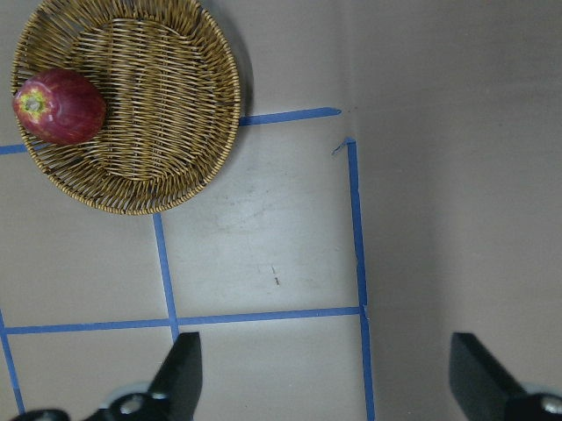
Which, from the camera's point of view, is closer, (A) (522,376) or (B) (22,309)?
(A) (522,376)

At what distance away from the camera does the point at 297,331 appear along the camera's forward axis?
19.66 inches

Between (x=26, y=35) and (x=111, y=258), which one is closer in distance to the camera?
(x=26, y=35)

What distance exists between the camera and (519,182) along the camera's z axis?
44.8cm

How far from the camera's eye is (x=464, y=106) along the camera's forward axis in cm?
43.9

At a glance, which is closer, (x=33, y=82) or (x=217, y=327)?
(x=33, y=82)

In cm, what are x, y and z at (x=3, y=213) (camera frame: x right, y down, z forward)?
(-35.1, 0.5, 50.4)

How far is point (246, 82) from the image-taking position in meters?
0.453

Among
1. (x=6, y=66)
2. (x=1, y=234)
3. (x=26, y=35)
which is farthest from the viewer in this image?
(x=1, y=234)

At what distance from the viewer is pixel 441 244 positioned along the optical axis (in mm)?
466

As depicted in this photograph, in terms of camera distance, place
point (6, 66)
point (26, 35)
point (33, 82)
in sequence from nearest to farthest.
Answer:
point (33, 82)
point (26, 35)
point (6, 66)

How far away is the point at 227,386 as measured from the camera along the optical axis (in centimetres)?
52.0

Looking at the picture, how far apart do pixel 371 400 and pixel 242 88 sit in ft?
1.343

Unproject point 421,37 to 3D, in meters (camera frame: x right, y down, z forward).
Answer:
(0.146, -0.184, 0.431)

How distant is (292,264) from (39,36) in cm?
37.5

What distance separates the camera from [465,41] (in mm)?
428

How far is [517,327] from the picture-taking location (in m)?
0.476

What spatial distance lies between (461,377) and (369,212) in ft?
1.107

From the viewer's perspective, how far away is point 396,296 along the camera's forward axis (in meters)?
0.481

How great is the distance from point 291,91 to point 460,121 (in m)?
0.188

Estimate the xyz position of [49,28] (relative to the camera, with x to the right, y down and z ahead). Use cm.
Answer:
(-25.3, -19.5, 43.4)

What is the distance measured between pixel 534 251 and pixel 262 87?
14.09 inches

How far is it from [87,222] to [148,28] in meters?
0.239
